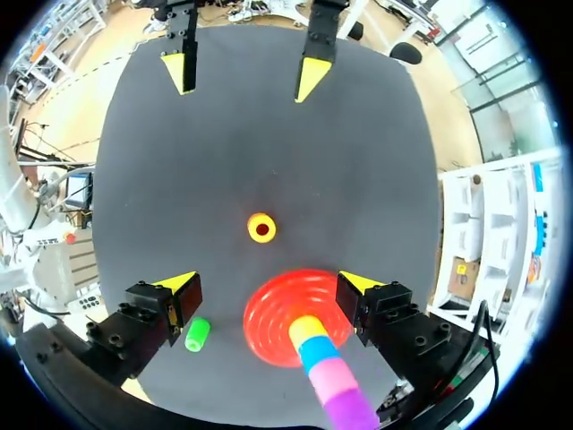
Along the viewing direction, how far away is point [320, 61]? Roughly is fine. Estimated at 4 in.
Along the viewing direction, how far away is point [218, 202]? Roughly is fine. Estimated at 9 in.
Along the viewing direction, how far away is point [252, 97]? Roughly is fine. Estimated at 10 in.
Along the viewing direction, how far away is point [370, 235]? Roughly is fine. Estimated at 10 in.
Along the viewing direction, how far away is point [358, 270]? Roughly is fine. Estimated at 10 in.
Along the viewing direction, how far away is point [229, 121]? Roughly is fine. Estimated at 10 in.
